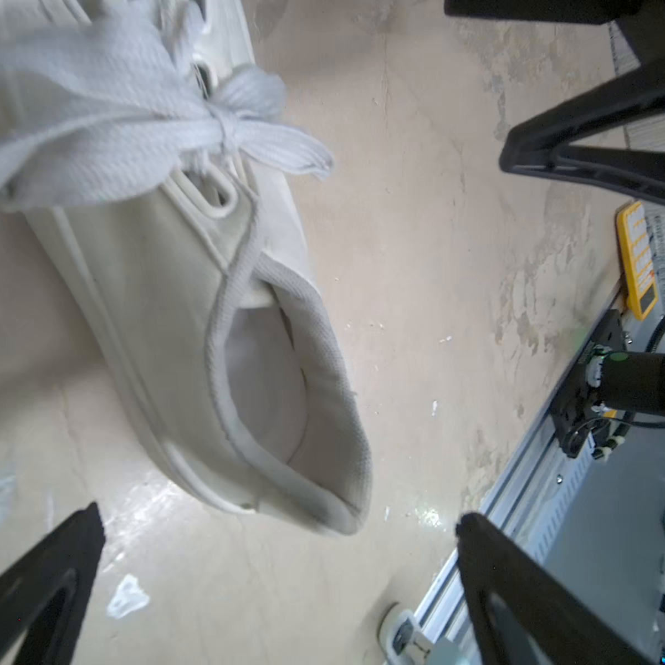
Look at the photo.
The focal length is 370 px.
### What left-right and up-down translation of the end effector aligns it with the sneaker at 146,190, leaving depth alone, in inches? Return JSON. Count left and up as positive.
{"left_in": 1, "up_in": 3}

### how far the knot at 228,121 from gripper fingers
I need it in inches. Return JSON.
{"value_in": 4}

### How much distance separates the camera from the sneaker at 146,190, in inches? Return JSON.
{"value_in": 4}

